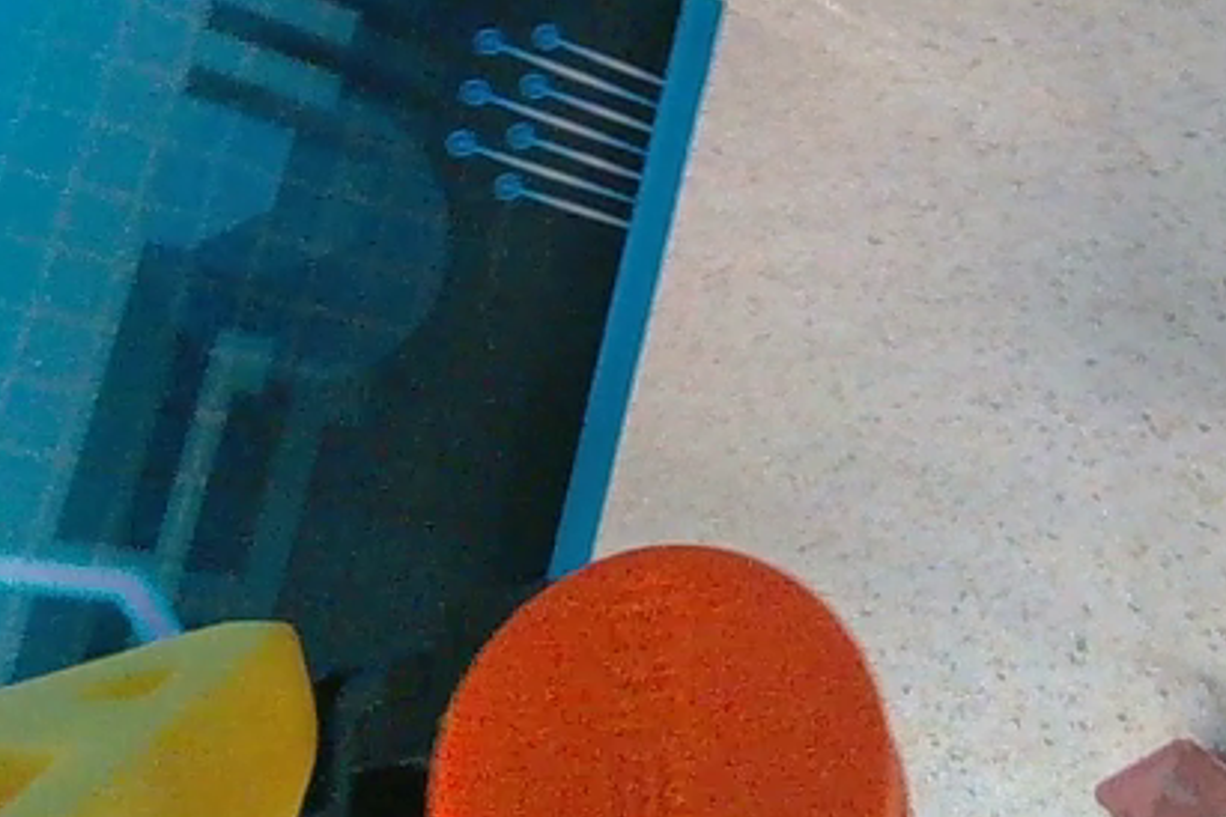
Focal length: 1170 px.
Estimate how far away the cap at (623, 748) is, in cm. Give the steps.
Real span ≈ 5.0 cm
Edges: (437, 748), (896, 748)
Apparent span = 896 - 437 = 459 px
Depth = focal length × real span / apparent span = 1170 × 5.0 / 459 = 12.7 cm
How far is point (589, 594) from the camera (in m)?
0.137
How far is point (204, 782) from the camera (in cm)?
7.7
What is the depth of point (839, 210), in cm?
63.2
